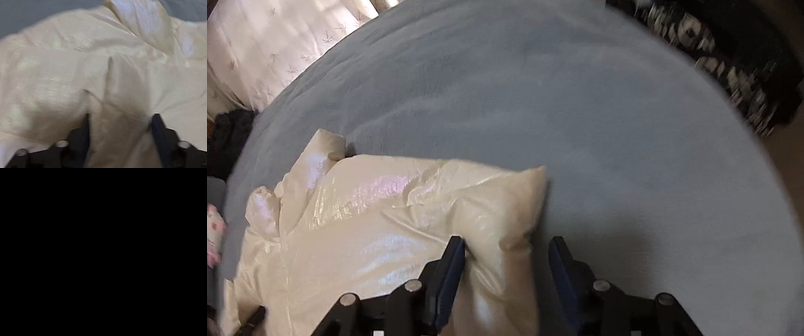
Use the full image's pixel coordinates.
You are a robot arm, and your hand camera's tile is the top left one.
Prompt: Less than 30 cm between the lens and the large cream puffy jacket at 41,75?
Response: Yes.

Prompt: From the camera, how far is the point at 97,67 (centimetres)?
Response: 14.4 cm.

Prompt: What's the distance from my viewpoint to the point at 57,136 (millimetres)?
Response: 113 mm.

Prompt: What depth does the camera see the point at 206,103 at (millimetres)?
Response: 140 mm.

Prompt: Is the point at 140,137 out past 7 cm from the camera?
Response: Yes.

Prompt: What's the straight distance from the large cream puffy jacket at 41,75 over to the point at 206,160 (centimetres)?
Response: 15.3 cm.

